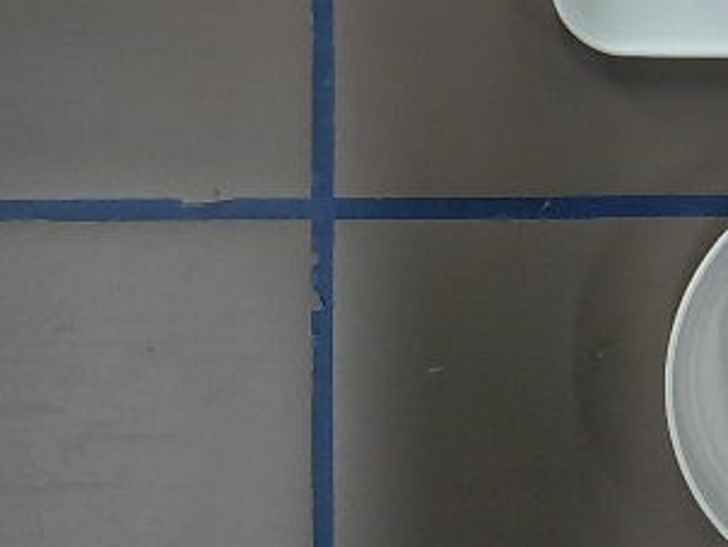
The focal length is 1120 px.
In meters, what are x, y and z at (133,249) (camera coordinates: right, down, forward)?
(-0.104, -0.011, 0.502)

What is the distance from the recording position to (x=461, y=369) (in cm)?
51.3

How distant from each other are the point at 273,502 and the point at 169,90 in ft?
0.64

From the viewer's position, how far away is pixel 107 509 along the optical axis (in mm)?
518

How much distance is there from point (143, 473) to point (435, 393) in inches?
5.45

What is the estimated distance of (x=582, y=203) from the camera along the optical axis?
50.4cm

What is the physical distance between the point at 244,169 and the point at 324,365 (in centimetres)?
9.6

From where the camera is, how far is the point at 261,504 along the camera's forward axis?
20.43 inches

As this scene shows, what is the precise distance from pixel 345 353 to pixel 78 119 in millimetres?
160

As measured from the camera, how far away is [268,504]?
519mm

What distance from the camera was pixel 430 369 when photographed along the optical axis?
0.51 metres

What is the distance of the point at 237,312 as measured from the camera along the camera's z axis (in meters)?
0.51

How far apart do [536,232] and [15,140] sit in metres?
0.24

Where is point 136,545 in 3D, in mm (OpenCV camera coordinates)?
(-105, 125, 520)

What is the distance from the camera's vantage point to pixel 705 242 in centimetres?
50.8

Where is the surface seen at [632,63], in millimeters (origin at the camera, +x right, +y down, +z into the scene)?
(119, -93, 496)

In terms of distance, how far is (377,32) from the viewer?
491mm

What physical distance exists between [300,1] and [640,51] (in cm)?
15.0
